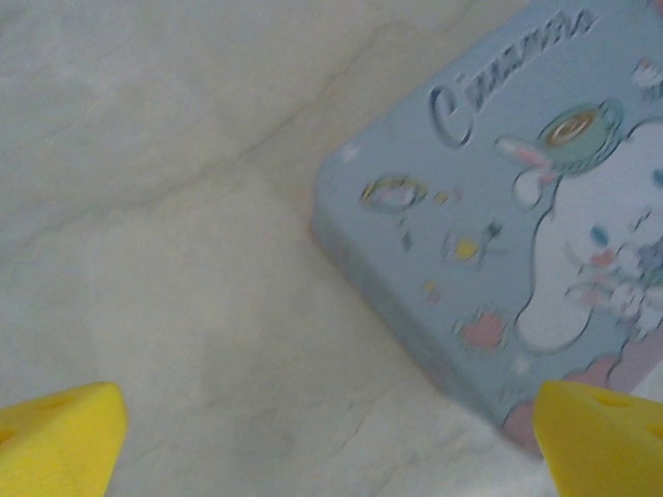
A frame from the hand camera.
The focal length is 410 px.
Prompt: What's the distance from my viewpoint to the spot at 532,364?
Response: 135 millimeters

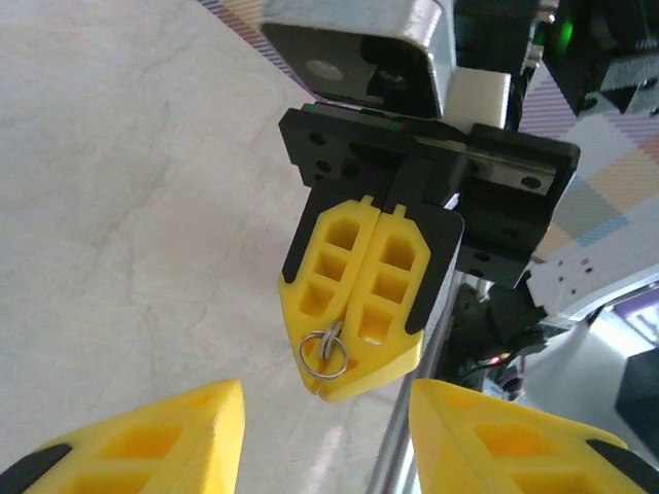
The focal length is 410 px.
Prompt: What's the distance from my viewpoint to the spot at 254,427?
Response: 381 millimeters

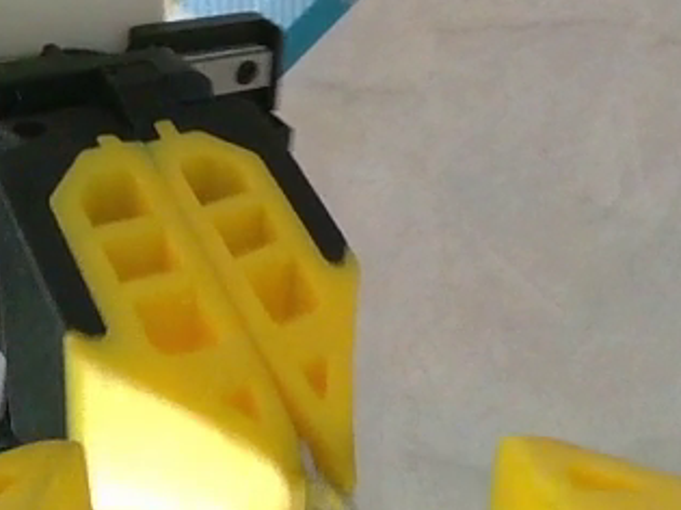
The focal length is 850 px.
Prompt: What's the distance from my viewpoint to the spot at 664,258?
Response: 388 millimeters

